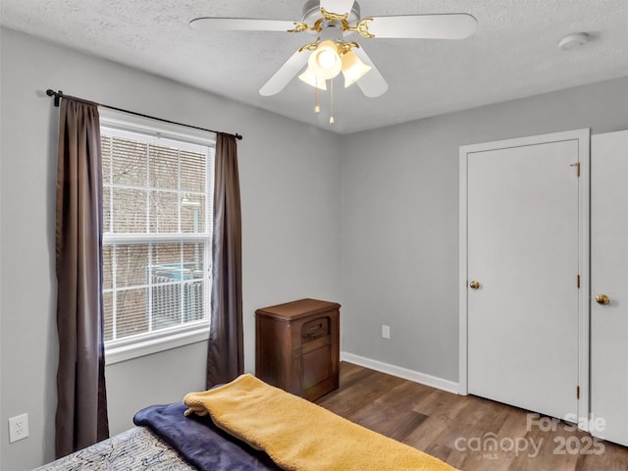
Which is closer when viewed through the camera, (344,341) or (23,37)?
(23,37)

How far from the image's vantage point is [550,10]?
1.72 meters

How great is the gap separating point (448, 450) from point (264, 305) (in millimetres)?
1738

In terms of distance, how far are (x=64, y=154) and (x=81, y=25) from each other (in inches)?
26.7

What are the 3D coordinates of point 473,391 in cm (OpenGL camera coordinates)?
(137, -133, -312)

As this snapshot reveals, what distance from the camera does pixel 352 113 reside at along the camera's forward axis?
325 centimetres

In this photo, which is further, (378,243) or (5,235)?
(378,243)

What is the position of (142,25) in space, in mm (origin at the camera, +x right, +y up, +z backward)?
(-875, 1075, -1857)

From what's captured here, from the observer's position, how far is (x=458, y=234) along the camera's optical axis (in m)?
3.20

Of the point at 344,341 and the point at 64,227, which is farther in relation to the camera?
the point at 344,341

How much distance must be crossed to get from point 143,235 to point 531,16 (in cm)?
254

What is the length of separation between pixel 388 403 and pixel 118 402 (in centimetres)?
201

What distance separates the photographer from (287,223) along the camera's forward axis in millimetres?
3424

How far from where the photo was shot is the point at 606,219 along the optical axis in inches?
97.0

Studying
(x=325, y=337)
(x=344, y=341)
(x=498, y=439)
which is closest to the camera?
(x=498, y=439)

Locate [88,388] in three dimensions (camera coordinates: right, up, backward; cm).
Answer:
(-127, -86, -205)

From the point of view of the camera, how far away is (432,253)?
3367mm

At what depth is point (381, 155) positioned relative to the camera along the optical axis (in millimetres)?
3697

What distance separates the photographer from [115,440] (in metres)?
1.47

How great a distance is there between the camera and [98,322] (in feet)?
7.00

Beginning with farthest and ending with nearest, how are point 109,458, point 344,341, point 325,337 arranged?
point 344,341 → point 325,337 → point 109,458

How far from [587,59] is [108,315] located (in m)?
3.38

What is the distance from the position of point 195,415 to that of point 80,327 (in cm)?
95
